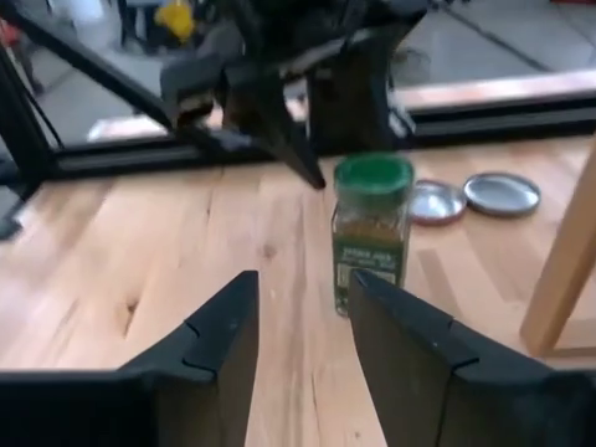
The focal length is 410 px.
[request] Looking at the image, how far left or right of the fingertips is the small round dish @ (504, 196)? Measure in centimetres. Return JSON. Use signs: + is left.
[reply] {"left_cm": -19.8}
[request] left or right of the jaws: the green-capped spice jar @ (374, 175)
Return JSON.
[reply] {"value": "right"}
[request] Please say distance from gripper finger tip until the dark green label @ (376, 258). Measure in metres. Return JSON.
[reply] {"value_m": 0.132}
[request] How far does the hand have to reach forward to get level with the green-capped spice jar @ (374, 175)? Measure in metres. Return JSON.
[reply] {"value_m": 0.122}
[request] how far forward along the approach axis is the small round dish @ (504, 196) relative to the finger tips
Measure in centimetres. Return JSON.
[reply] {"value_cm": 24.2}
